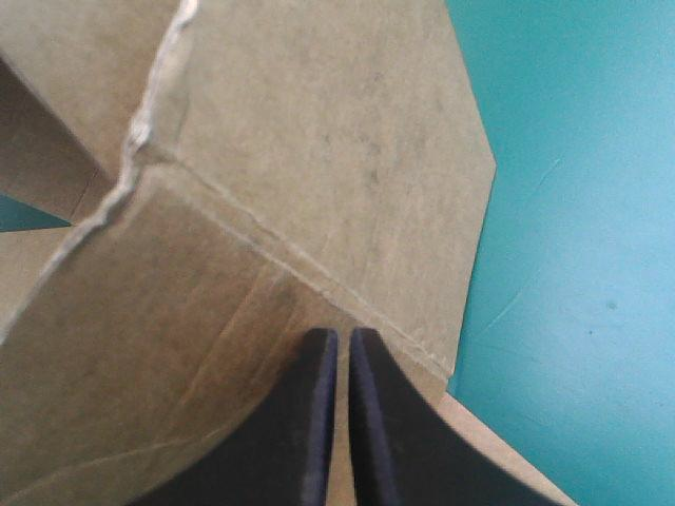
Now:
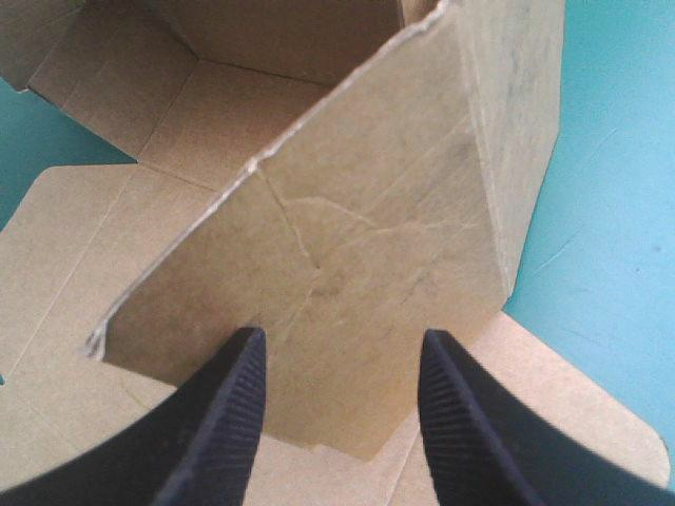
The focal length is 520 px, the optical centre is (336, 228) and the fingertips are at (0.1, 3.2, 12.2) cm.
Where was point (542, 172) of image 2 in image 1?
[478, 220]
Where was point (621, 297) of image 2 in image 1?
[573, 368]
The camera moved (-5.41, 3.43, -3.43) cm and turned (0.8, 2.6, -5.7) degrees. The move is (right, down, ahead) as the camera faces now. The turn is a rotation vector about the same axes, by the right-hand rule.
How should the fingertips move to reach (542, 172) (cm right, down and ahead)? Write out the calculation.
Match in image 1: (478, 220)
Lens distortion: small
With the camera's turn undone = (478, 220) rotated by (-0.8, -2.6, 5.7) degrees = (453, 240)
Shift in x = 453 - 542 = -89 px
Pixels from centre = 453 - 336 = 117 px
Depth = (focal length · move right - pixels from centre · move ahead) / shift = (520 · (-5.41) - 117 · (-3.43)) / (-89) = (-2813.2 - (-401.31)) / (-89) = -2411.89 / (-89) = 27.1 cm
Right of the camera = (x - centre x) · depth / focal length = (542 - 336) · 27.1 / 520 = 10.7 cm
Down from the camera = (y - centre y) · depth / focal length = (172 - 228) · 27.1 / 520 = -2.9 cm
Offset = (right, down, depth) - fingertips = (10.7, -2.9, 27.1) - (0.1, 3.2, 12.2) = (10.6, -6.1, 14.9) cm
Between the fingers? no
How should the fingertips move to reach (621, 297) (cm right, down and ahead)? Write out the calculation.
Match in image 1: (573, 368)
Lens distortion: small
With the camera's turn undone = (573, 368) rotated by (-0.8, -2.6, 5.7) degrees = (531, 395)
Shift in y = 395 - 297 = 98 px
Pixels from centre = 395 - 228 = 167 px
Depth = (focal length · move down - pixels from centre · move ahead) / shift = (520 · 3.43 - 167 · (-3.43)) / 98 = (1783.6 - (-572.81)) / 98 = 2356.41 / 98 = 24.0 cm
Right of the camera ≈ 13.0 cm
Down from the camera ≈ 3.2 cm
Offset = (right, down, depth) - fingertips = (13.0, 3.2, 24.0) - (0.1, 3.2, 12.2) = (12.9, 0.0, 11.8) cm
Between the fingers? no
